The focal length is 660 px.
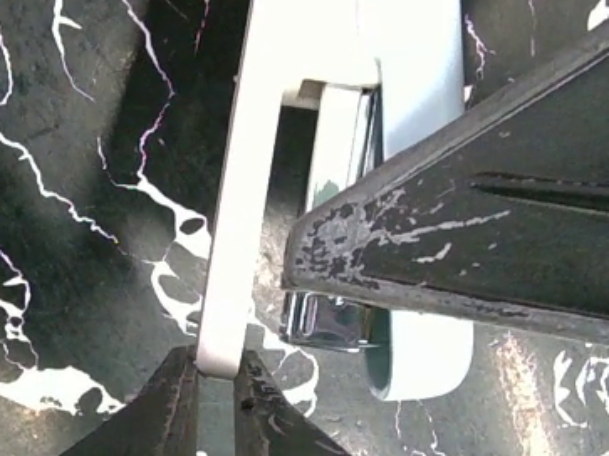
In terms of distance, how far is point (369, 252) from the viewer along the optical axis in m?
0.118

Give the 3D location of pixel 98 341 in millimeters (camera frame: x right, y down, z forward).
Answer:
(-61, 34, 187)

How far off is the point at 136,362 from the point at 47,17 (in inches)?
3.96

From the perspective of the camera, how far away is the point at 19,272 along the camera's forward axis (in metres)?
0.174

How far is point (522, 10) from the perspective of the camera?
22.2 cm

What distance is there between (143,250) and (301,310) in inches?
2.85

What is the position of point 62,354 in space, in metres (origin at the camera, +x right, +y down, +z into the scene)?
(-0.071, 0.037, 0.183)

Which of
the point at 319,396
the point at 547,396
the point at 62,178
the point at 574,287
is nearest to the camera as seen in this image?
the point at 574,287

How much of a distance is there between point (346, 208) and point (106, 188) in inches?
3.43

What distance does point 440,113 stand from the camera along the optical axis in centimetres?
14.2

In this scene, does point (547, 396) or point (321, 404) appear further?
point (547, 396)

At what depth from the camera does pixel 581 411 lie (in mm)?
276

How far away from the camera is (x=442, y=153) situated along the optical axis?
119mm

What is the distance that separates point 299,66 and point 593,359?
194mm

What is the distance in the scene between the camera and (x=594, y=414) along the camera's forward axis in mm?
279

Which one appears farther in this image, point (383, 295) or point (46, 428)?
point (46, 428)

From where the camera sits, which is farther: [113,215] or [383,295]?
[113,215]

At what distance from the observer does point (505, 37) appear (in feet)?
0.728

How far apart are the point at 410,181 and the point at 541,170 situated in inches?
0.85

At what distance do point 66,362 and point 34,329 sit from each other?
1.4 cm

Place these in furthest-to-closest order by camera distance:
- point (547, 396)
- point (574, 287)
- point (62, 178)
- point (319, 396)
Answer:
point (547, 396), point (319, 396), point (62, 178), point (574, 287)

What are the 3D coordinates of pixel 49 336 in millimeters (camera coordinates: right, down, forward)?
(-74, 31, 181)

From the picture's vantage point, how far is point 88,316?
18.4 cm
